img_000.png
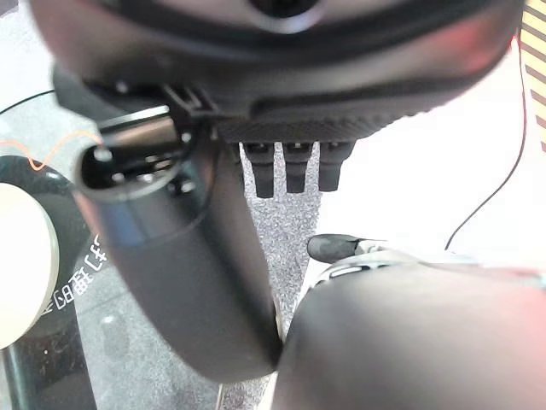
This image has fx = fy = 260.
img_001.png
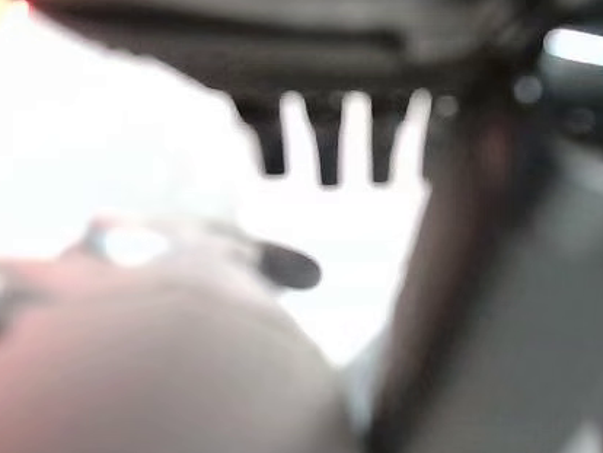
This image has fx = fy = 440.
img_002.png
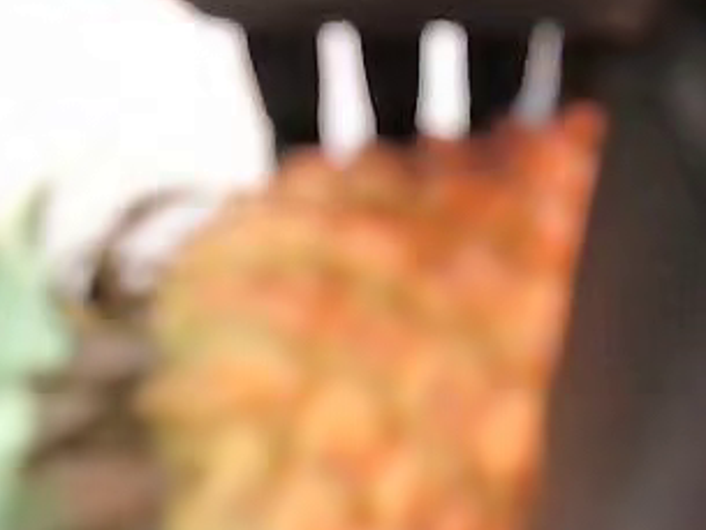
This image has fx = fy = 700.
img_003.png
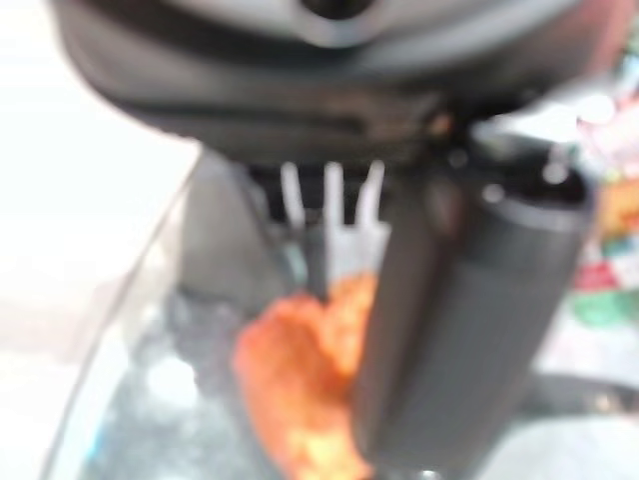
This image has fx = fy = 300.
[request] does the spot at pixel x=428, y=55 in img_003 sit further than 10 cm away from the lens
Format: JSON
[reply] {"answer": false}
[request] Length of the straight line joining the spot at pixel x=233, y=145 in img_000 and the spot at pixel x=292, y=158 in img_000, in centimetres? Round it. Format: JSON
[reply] {"answer_cm": 4}
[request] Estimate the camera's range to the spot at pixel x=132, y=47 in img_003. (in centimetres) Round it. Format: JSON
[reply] {"answer_cm": 5}
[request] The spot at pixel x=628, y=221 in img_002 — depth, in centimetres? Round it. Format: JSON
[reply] {"answer_cm": 7}
